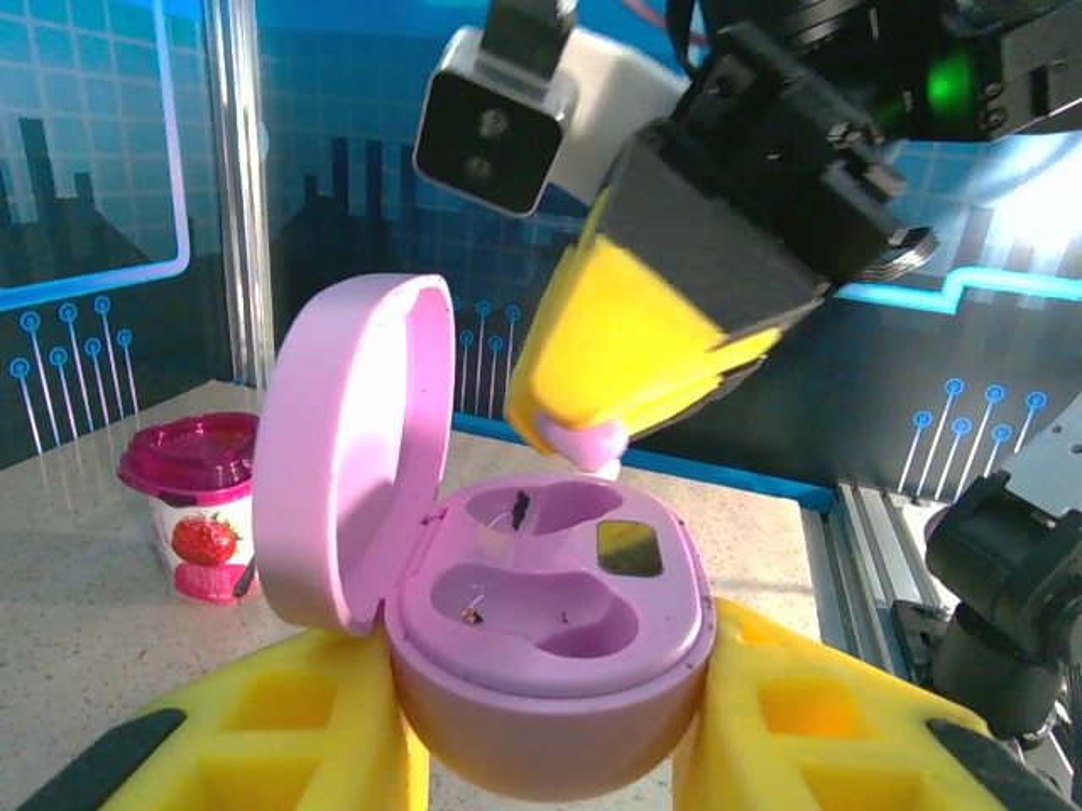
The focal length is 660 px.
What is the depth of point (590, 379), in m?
0.139
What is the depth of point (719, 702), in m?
0.065
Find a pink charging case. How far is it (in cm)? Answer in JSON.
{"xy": [553, 637], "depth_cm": 7.6}
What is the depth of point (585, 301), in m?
0.138
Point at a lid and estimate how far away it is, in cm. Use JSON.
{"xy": [193, 457], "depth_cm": 41.3}
